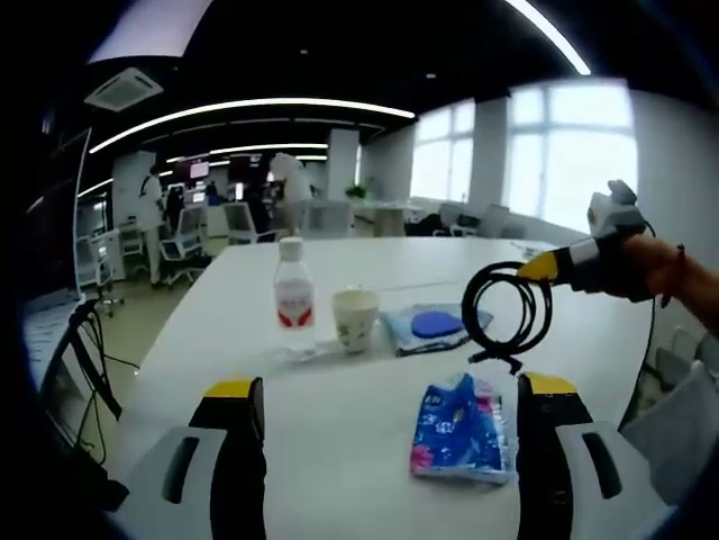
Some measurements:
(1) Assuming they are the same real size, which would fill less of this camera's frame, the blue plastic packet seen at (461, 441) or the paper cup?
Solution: The paper cup
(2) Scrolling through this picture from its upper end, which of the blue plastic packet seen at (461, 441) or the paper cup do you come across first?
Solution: The paper cup
